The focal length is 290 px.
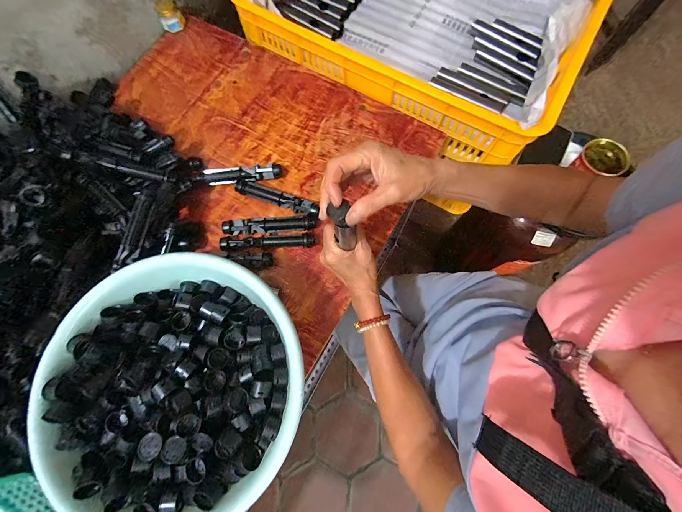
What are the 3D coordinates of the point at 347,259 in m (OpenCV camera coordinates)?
(0.009, 0.005, 0.376)

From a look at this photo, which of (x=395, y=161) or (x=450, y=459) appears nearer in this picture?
(x=395, y=161)

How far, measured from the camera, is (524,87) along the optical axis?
1.776 ft

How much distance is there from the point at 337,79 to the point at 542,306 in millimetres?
518

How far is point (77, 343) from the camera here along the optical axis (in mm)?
350

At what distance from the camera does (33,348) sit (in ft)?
1.15

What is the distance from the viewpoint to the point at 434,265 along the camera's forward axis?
2.776ft

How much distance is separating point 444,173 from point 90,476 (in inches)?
19.52

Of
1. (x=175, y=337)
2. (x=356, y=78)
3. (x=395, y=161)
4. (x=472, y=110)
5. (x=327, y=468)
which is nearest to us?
(x=395, y=161)

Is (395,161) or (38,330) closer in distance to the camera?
(395,161)

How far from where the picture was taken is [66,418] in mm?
327

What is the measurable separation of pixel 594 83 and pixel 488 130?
1.34m

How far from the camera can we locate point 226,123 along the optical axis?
1.730 feet

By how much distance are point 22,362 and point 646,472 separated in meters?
0.57

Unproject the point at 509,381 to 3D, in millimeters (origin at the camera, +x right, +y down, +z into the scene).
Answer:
(148, 110, 252)

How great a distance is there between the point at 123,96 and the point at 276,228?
429mm

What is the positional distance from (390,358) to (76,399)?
0.37 meters

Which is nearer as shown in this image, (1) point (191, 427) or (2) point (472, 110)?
(1) point (191, 427)

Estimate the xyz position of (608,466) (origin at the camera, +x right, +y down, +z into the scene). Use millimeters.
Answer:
(141, 111, 151)

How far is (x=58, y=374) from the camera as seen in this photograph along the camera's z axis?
0.34 m

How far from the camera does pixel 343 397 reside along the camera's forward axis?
39.55 inches

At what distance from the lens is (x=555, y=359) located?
22.0cm

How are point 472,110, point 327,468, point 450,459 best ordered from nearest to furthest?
point 450,459 < point 472,110 < point 327,468
